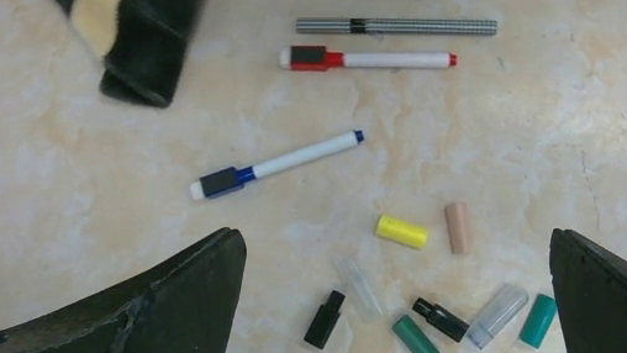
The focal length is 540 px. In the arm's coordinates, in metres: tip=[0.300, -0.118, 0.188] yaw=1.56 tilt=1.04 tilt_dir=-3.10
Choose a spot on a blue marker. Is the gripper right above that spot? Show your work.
Blue marker: pixel (227, 180)
Where the gripper would land: (422, 259)
Gap right in the picture: about -0.118 m
Gap up in the picture: about 0.047 m
Picture right, in the arm's axes = (cos(yaw), sin(yaw)) = (cos(1.56), sin(1.56)) = (0.011, 1.000)
Picture up, in the arm's axes = (-sin(yaw), cos(yaw)) = (-1.000, 0.011)
Move = gap right * picture right + gap up * picture up = -0.118 * (0.011, 1.000) + 0.047 * (-1.000, 0.011) = (-0.048, -0.117) m
New position = tip + move = (0.300, -0.118) + (-0.048, -0.117) = (0.252, -0.235) m
Length of the move = sqrt((-0.048)^2 + (-0.117)^2) = 0.126 m
Lined up (within 0.02 m)? 0.126 >= 0.02, so no
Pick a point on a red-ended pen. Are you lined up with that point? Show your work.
Red-ended pen: pixel (300, 57)
Where the gripper would land: (422, 259)
Gap right in the picture: about -0.075 m
Gap up in the picture: about 0.125 m
Picture right, in the arm's axes = (cos(yaw), sin(yaw)) = (cos(1.56), sin(1.56)) = (0.011, 1.000)
Picture up, in the arm's axes = (-sin(yaw), cos(yaw)) = (-1.000, 0.011)
Move = gap right * picture right + gap up * picture up = -0.075 * (0.011, 1.000) + 0.125 * (-1.000, 0.011) = (-0.126, -0.074) m
New position = tip + move = (0.300, -0.118) + (-0.126, -0.074) = (0.174, -0.192) m
Length of the move = sqrt((-0.126)^2 + (-0.074)^2) = 0.146 m
Lined up (within 0.02 m)? 0.146 >= 0.02, so no
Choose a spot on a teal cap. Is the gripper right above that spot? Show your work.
Teal cap: pixel (406, 328)
Where the gripper would land: (422, 259)
Gap right in the picture: about -0.009 m
Gap up in the picture: about -0.040 m
Picture right, in the arm's axes = (cos(yaw), sin(yaw)) = (cos(1.56), sin(1.56)) = (0.011, 1.000)
Picture up, in the arm's axes = (-sin(yaw), cos(yaw)) = (-1.000, 0.011)
Move = gap right * picture right + gap up * picture up = -0.009 * (0.011, 1.000) + (-0.040) * (-1.000, 0.011) = (0.040, -0.009) m
New position = tip + move = (0.300, -0.118) + (0.040, -0.009) = (0.340, -0.127) m
Length of the move = sqrt(0.040^2 + (-0.009)^2) = 0.041 m
Lined up (within 0.02 m)? 0.041 >= 0.02, so no
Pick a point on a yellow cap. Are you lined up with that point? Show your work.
Yellow cap: pixel (395, 230)
Where the gripper would land: (422, 259)
Gap right in the picture: about -0.015 m
Gap up in the picture: about 0.018 m
Picture right, in the arm's axes = (cos(yaw), sin(yaw)) = (cos(1.56), sin(1.56)) = (0.011, 1.000)
Picture up, in the arm's axes = (-sin(yaw), cos(yaw)) = (-1.000, 0.011)
Move = gap right * picture right + gap up * picture up = -0.015 * (0.011, 1.000) + 0.018 * (-1.000, 0.011) = (-0.018, -0.015) m
New position = tip + move = (0.300, -0.118) + (-0.018, -0.015) = (0.282, -0.133) m
Length of the move = sqrt((-0.018)^2 + (-0.015)^2) = 0.023 m
Lined up (within 0.02 m)? 0.023 >= 0.02, so no
